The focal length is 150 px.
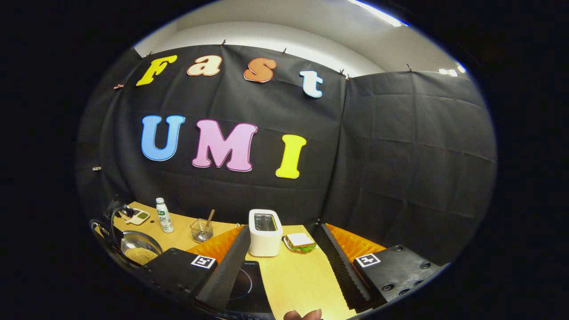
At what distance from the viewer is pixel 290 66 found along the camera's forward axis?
3.012 ft

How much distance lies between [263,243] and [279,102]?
922 millimetres

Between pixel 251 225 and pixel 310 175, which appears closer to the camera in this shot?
pixel 251 225

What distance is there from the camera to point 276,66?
874 millimetres

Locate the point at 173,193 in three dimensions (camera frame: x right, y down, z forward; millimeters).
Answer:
(-709, 216, 691)

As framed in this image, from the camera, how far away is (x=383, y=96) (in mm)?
837

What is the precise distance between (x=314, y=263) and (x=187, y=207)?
32.32 inches

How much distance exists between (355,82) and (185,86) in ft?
4.831

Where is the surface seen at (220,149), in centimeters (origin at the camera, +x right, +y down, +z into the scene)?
(-38.3, -9.5, 79.0)

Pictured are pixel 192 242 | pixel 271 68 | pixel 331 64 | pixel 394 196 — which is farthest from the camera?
pixel 331 64

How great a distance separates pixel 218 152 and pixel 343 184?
0.895 m

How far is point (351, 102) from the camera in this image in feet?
3.504

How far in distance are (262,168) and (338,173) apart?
1.832ft

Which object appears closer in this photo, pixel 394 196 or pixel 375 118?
pixel 394 196

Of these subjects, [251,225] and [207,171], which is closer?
[251,225]

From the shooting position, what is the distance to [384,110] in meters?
0.825

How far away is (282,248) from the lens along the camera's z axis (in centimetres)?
52.4

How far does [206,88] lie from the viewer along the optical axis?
0.713 m

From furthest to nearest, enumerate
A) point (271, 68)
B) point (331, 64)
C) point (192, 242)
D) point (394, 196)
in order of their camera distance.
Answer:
point (331, 64)
point (271, 68)
point (394, 196)
point (192, 242)

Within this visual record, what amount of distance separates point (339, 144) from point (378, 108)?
47.9 cm

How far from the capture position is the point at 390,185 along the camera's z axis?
0.715 meters

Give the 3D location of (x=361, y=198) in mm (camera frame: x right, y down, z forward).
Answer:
(522, 269, 852)

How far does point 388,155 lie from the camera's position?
2.510ft
